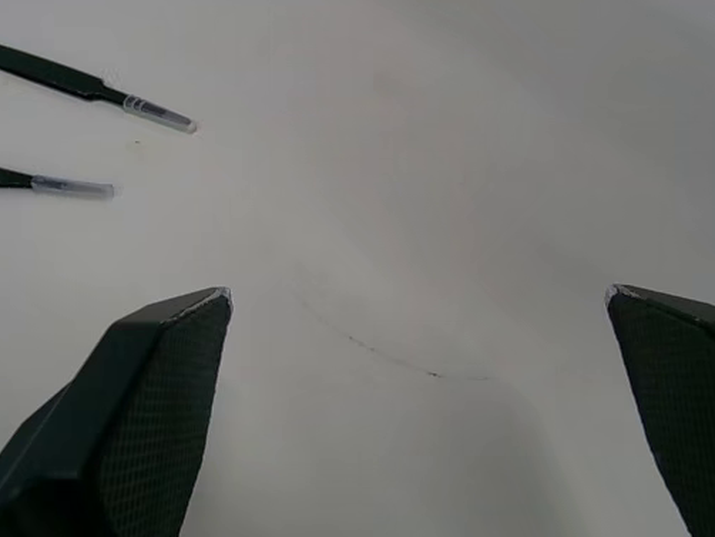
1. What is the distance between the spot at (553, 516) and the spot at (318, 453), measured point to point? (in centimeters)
5.0 cm
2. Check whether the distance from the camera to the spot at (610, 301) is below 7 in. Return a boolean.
true
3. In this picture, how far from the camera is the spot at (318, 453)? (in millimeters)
126 mm
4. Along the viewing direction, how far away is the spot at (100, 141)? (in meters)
0.188 m
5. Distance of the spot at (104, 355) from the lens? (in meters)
0.069 m
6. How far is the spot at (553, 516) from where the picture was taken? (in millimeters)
107 mm
